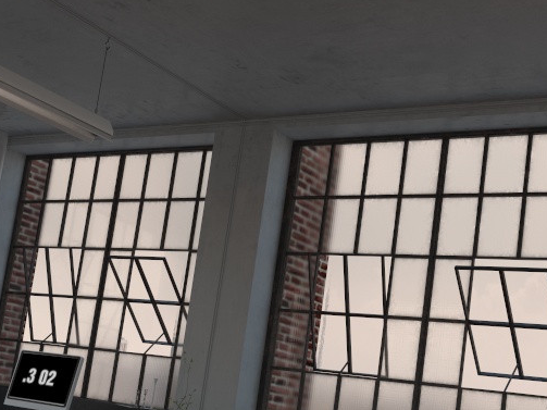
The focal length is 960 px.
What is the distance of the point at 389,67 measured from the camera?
6311mm

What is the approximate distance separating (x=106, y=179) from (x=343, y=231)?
255cm

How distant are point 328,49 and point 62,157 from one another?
12.6 ft

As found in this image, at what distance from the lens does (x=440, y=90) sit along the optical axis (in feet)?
21.6

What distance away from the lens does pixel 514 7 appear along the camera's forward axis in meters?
5.28

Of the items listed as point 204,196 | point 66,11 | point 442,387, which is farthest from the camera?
point 204,196

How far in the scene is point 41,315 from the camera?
29.1 ft

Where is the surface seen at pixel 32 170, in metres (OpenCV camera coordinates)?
(-2.36, -0.34, 9.36)

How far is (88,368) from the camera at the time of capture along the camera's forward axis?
831 cm

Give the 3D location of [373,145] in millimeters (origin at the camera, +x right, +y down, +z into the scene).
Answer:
(755, -449, 7432)

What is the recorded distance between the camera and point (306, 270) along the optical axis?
744 centimetres

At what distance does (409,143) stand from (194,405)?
2.55 m

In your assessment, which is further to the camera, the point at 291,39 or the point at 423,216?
the point at 423,216

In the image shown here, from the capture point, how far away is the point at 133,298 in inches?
325

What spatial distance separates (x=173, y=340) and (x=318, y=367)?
1540 mm

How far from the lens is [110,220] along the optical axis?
8.60m

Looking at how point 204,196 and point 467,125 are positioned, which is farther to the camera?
point 204,196

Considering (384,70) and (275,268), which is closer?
(384,70)

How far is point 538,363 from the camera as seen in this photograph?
21.6 ft

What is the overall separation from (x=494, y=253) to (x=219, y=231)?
2123 mm

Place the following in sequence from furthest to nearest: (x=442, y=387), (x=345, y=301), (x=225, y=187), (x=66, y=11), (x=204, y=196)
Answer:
(x=204, y=196)
(x=225, y=187)
(x=345, y=301)
(x=442, y=387)
(x=66, y=11)

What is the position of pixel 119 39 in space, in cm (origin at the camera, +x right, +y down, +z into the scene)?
(-102, -109, 641)

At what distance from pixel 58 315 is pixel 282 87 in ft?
10.9
